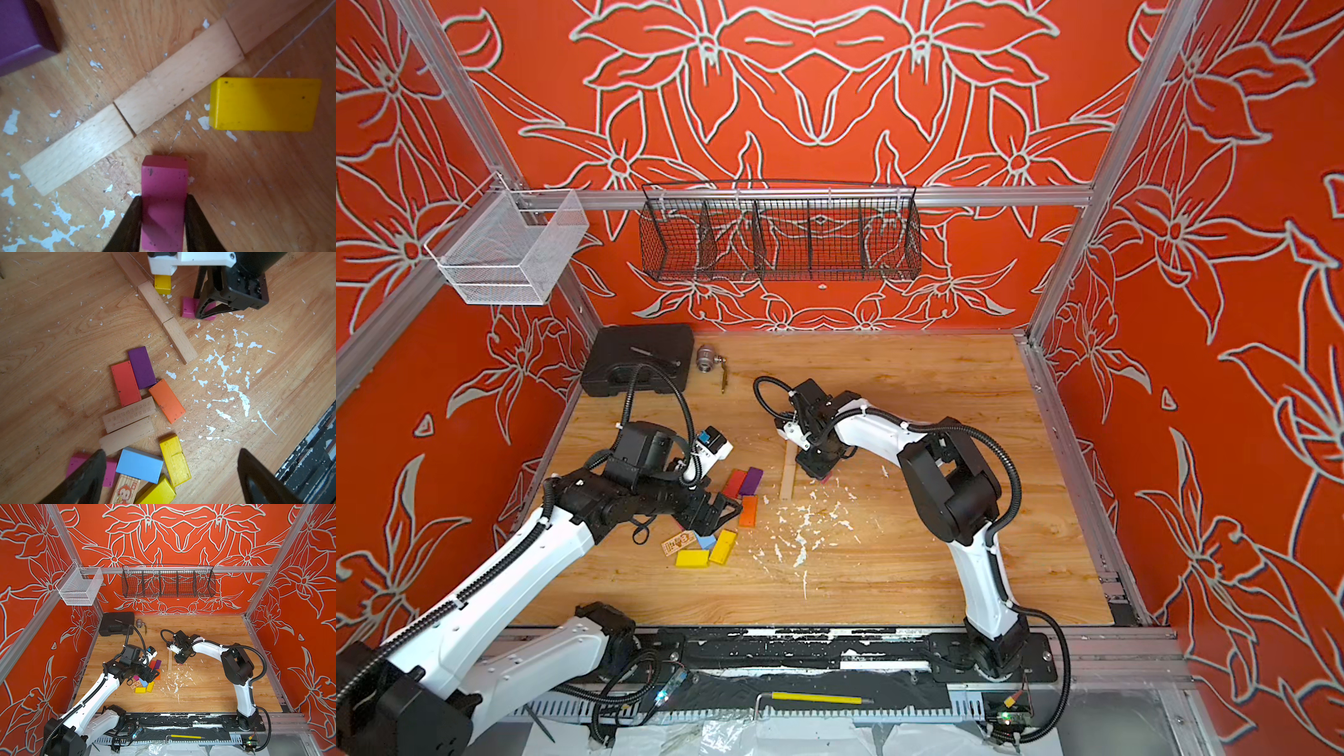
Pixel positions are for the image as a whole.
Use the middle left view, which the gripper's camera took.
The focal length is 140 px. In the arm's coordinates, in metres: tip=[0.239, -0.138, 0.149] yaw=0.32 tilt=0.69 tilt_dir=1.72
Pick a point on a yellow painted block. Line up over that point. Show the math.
Yellow painted block: at (175, 466)
Where the gripper would land: (159, 428)
Error right in the image ≈ 0.023 m
Error up in the image ≈ -0.046 m
Image right, in the arm's axes = (cos(yaw), sin(yaw)) = (cos(0.32), sin(0.32)) = (0.949, 0.315)
Image up, in the arm's axes = (-sin(yaw), cos(yaw)) = (-0.315, 0.949)
Move = error right × image right + error up × image up = 0.023 × (0.949, 0.315) + (-0.046) × (-0.315, 0.949) = (0.036, -0.036) m
Goal = tip + move = (0.239, -0.138) + (0.036, -0.036) = (0.275, -0.174) m
Length of the move = √(0.036² + (-0.036)²) = 0.051 m
Lined up before moving (within 0.02 m)? 0.051 ≥ 0.02, so no
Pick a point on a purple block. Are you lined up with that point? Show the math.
Purple block: at (142, 366)
Where the gripper would land: (159, 428)
Error right in the image ≈ -0.030 m
Error up in the image ≈ 0.090 m
Image right, in the arm's axes = (cos(yaw), sin(yaw)) = (cos(0.32), sin(0.32)) = (0.949, 0.315)
Image up, in the arm's axes = (-sin(yaw), cos(yaw)) = (-0.315, 0.949)
Move = error right × image right + error up × image up = -0.030 × (0.949, 0.315) + 0.090 × (-0.315, 0.949) = (-0.057, 0.076) m
Goal = tip + move = (0.239, -0.138) + (-0.057, 0.076) = (0.182, -0.062) m
Length of the move = √((-0.057)² + 0.076²) = 0.095 m
Lined up (within 0.02 m)? 0.095 ≥ 0.02, so no
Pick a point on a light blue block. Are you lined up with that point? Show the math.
Light blue block: at (139, 465)
Where the gripper would land: (159, 428)
Error right in the image ≈ -0.028 m
Error up in the image ≈ -0.043 m
Image right, in the arm's axes = (cos(yaw), sin(yaw)) = (cos(0.32), sin(0.32)) = (0.949, 0.315)
Image up, in the arm's axes = (-sin(yaw), cos(yaw)) = (-0.315, 0.949)
Move = error right × image right + error up × image up = -0.028 × (0.949, 0.315) + (-0.043) × (-0.315, 0.949) = (-0.013, -0.050) m
Goal = tip + move = (0.239, -0.138) + (-0.013, -0.050) = (0.226, -0.188) m
Length of the move = √((-0.013)² + (-0.050)²) = 0.052 m
Lined up (within 0.02 m)? 0.052 ≥ 0.02, so no
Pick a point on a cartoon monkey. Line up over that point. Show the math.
Cartoon monkey: at (124, 492)
Where the gripper would land: (159, 428)
Error right in the image ≈ -0.047 m
Error up in the image ≈ -0.075 m
Image right, in the arm's axes = (cos(yaw), sin(yaw)) = (cos(0.32), sin(0.32)) = (0.949, 0.315)
Image up, in the arm's axes = (-sin(yaw), cos(yaw)) = (-0.315, 0.949)
Move = error right × image right + error up × image up = -0.047 × (0.949, 0.315) + (-0.075) × (-0.315, 0.949) = (-0.021, -0.086) m
Goal = tip + move = (0.239, -0.138) + (-0.021, -0.086) = (0.218, -0.224) m
Length of the move = √((-0.021)² + (-0.086)²) = 0.089 m
Lined up before moving (within 0.02 m)? 0.089 ≥ 0.02, so no
